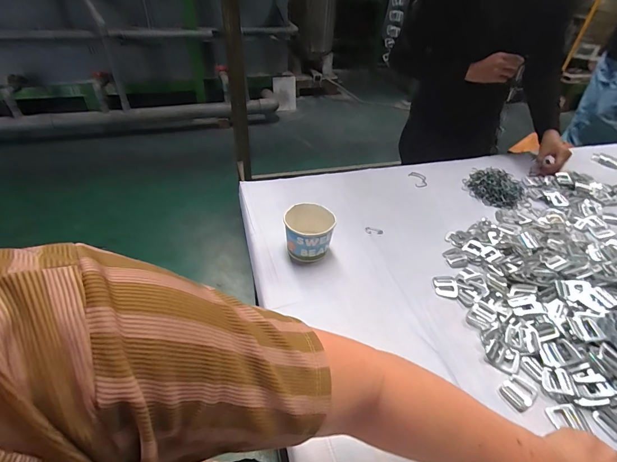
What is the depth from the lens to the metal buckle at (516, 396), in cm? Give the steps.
Edges: (504, 380), (531, 406)
Physical size parallel to the image plane ≈ 5.0 cm
Size in the image = sqrt((531 - 504)^2 + (406 - 380)^2) = 37 px
Focal length ≈ 330 px
Depth = focal length * physical size / size in the image = 330 * 5.0 / 37 = 44.6 cm
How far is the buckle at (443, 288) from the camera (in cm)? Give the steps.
Edges: (433, 287), (458, 287)
Physical size parallel to the image plane ≈ 4.3 cm
Size in the image = 458 - 433 = 25 px
Depth = focal length * physical size / size in the image = 330 * 4.3 / 25 = 56.8 cm
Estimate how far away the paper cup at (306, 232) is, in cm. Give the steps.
Edges: (309, 203), (309, 262)
Physical size parallel to the image plane ≈ 11.2 cm
Size in the image = 262 - 203 = 59 px
Depth = focal length * physical size / size in the image = 330 * 11.2 / 59 = 62.6 cm
